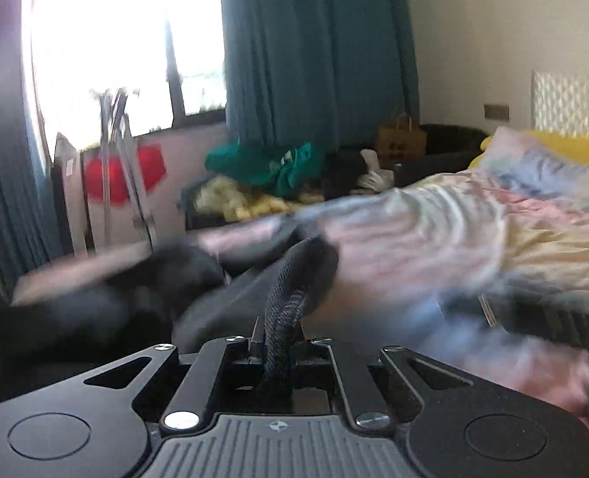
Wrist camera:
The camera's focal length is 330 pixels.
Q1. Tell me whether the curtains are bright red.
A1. No, they are blue-grey.

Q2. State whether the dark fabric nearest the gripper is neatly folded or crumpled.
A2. Crumpled and bunched up

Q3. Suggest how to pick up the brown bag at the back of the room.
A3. Lift it gently by its handles, keeping it upright.

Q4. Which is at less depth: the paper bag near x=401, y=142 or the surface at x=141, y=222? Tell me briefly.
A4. It's the surface at x=141, y=222.

